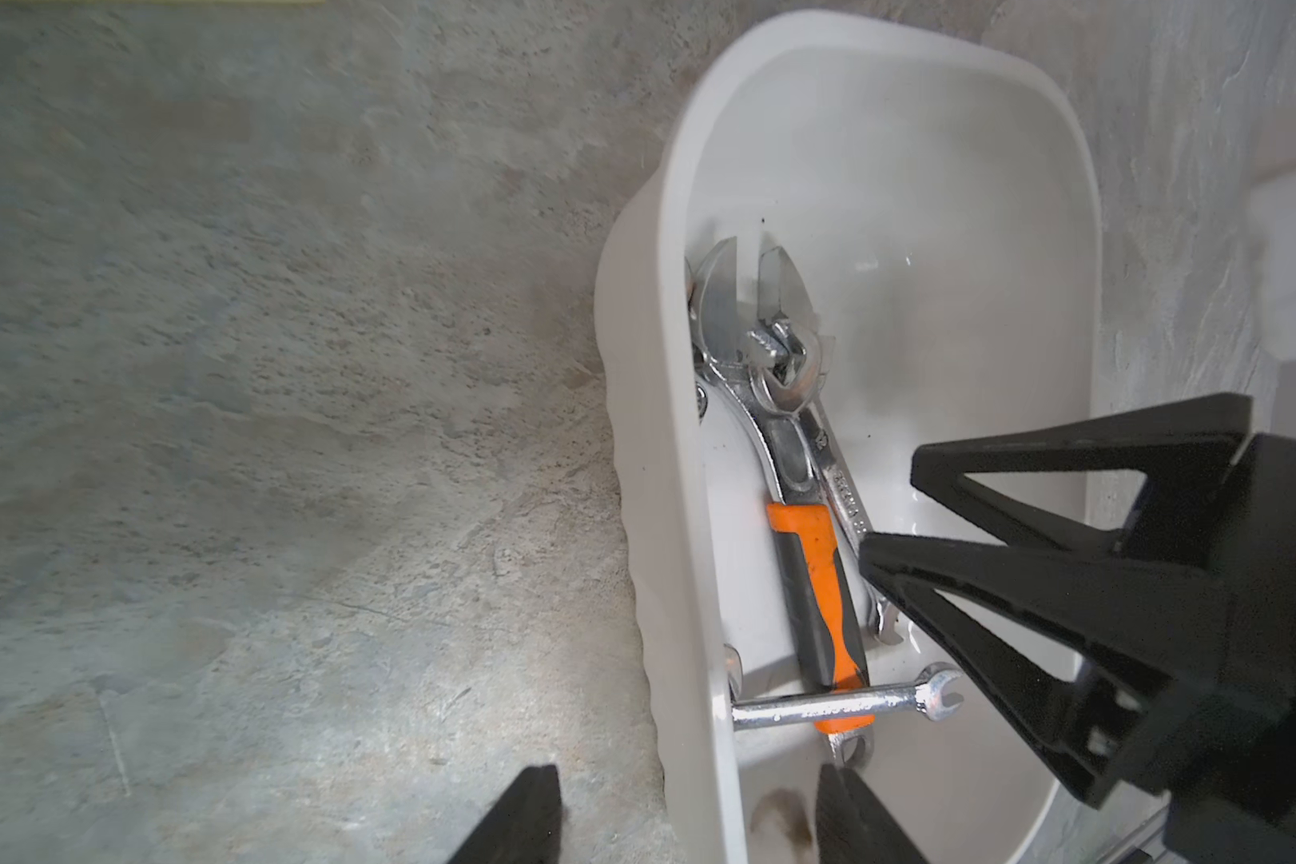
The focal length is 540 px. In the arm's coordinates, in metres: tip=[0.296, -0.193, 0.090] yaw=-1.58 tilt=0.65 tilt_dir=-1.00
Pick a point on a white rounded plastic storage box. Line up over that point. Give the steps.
White rounded plastic storage box: at (876, 146)
Going straight down, the gripper lands at: (558, 618)
Offset right in the picture ≈ 0.090 m
Offset up in the picture ≈ 0.131 m
Picture right, in the arm's axes = (cos(yaw), sin(yaw)) = (cos(-1.58), sin(-1.58)) = (-0.009, -1.000)
Picture up, in the arm's axes = (-sin(yaw), cos(yaw)) = (1.000, -0.009)
Move = offset right * picture right + offset up * picture up = 0.090 * (-0.009, -1.000) + 0.131 * (1.000, -0.009) = (0.130, -0.091) m
New position = tip + move = (0.296, -0.193) + (0.130, -0.091) = (0.426, -0.284) m
Distance to move = sqrt(0.130^2 + (-0.091)^2) = 0.159 m
Lined up already (within 0.02 m)? 0.159 >= 0.02, so no
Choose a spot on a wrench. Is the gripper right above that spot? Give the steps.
Wrench: at (924, 695)
Going straight down, the gripper lands at: (558, 618)
Offset right in the picture ≈ 0.137 m
Offset up in the picture ≈ -0.050 m
Picture right, in the arm's axes = (cos(yaw), sin(yaw)) = (cos(-1.58), sin(-1.58)) = (-0.009, -1.000)
Picture up, in the arm's axes = (-sin(yaw), cos(yaw)) = (1.000, -0.009)
Move = offset right * picture right + offset up * picture up = 0.137 * (-0.009, -1.000) + (-0.050) * (1.000, -0.009) = (-0.051, -0.137) m
New position = tip + move = (0.296, -0.193) + (-0.051, -0.137) = (0.245, -0.330) m
Distance to move = sqrt((-0.051)^2 + (-0.137)^2) = 0.146 m
Lined up (within 0.02 m)? 0.146 >= 0.02, so no
